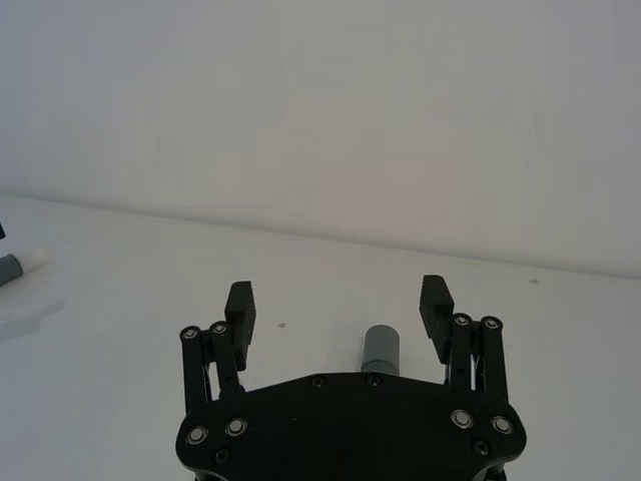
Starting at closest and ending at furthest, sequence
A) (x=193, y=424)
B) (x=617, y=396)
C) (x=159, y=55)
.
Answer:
(x=193, y=424)
(x=617, y=396)
(x=159, y=55)

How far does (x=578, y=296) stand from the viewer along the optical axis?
0.414 metres

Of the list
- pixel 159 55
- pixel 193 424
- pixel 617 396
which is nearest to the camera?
pixel 193 424

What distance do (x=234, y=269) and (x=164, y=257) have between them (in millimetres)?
86

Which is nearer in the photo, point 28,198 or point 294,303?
point 294,303

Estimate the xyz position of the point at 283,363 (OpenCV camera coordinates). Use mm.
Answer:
(-31, 100, 321)

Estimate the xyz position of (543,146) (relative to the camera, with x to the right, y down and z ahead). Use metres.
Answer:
(0.219, -0.093, 0.386)

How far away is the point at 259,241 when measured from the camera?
0.487 metres

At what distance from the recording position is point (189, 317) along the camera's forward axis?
14.54 inches

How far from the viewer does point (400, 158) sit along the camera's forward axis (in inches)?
16.25

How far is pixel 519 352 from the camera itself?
0.346 metres

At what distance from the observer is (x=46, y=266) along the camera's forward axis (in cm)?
42.4

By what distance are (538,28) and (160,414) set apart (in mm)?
431

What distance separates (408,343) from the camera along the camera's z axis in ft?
1.143

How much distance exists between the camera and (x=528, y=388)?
0.316 meters

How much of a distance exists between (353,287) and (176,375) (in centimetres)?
18.8

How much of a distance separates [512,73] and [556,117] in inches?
2.46

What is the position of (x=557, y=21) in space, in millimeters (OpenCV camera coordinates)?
(198, -184, 328)

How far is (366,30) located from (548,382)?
13.55 inches

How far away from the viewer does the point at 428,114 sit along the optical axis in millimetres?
381

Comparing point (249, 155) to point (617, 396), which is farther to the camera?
point (249, 155)

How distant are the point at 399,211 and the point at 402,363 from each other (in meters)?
0.181

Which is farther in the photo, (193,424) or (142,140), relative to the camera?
(142,140)
